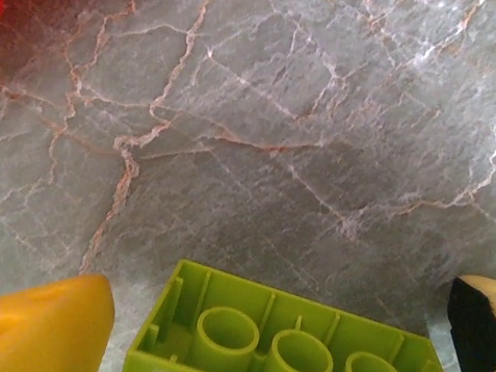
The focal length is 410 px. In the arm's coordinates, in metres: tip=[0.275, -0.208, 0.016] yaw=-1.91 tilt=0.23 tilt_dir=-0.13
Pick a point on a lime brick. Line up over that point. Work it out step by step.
Lime brick: pixel (252, 350)
Going straight down, the gripper lands at: (273, 298)
Gap right in the picture ~ -0.003 m
Gap up in the picture ~ 0.001 m
Picture right, in the arm's axes = (cos(yaw), sin(yaw)) = (cos(-1.91), sin(-1.91)) = (-0.333, -0.943)
Picture up, in the arm's axes = (-sin(yaw), cos(yaw)) = (0.943, -0.333)
Move = gap right * picture right + gap up * picture up = -0.003 * (-0.333, -0.943) + 0.001 * (0.943, -0.333) = (0.002, 0.002) m
Goal = tip + move = (0.275, -0.208) + (0.002, 0.002) = (0.277, -0.206) m
Length of the move = sqrt(0.002**2 + 0.002**2) = 0.003 m
Lined up before the move (within 0.02 m)? 0.003 < 0.02, so yes
